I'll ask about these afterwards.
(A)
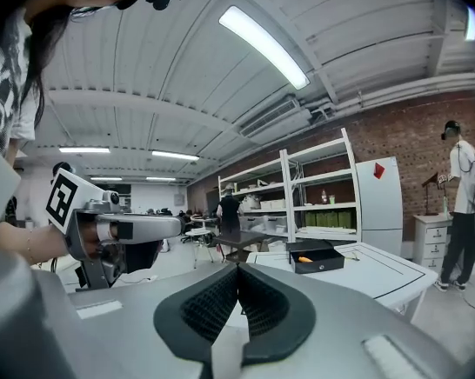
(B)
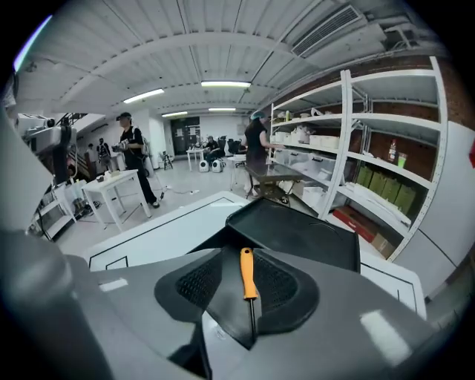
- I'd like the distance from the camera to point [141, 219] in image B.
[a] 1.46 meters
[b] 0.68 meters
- [a] 1.46 meters
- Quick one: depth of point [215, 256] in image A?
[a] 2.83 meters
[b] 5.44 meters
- [a] 2.83 meters
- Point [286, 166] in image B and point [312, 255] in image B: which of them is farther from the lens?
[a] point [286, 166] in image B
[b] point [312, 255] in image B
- [a] point [286, 166] in image B
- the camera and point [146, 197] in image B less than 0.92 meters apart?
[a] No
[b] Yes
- [a] No
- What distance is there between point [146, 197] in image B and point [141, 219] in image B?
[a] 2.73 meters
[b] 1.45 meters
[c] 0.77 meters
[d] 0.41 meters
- [d] 0.41 meters
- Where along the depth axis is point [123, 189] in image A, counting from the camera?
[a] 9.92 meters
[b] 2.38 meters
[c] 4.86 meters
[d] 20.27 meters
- [c] 4.86 meters
